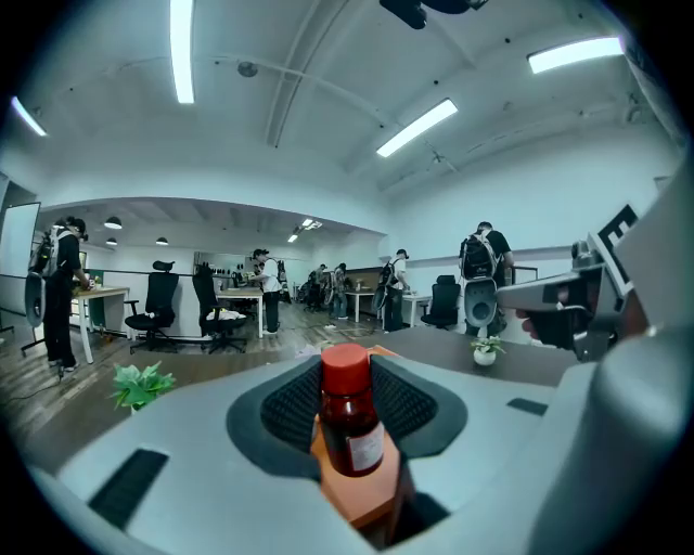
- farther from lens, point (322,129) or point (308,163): Point (308,163)
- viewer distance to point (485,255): 1.23m
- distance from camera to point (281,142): 2.27m
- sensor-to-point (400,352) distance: 0.52m
